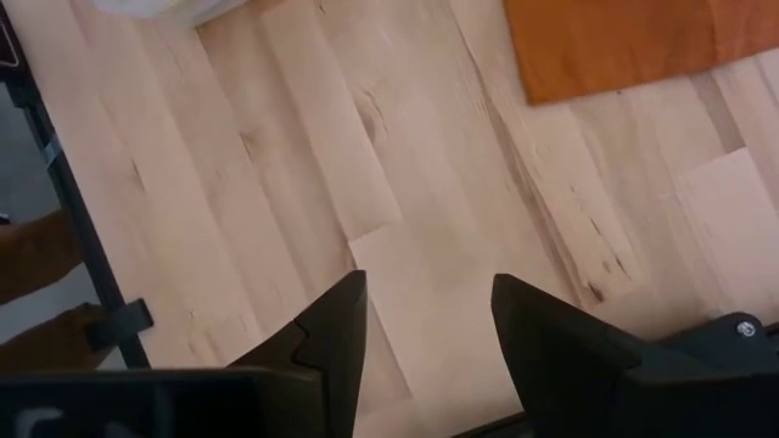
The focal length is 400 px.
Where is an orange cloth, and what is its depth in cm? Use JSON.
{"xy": [593, 44], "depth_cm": 27.0}
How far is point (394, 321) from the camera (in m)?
0.300
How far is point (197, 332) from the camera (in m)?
0.321
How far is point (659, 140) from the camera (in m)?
0.270
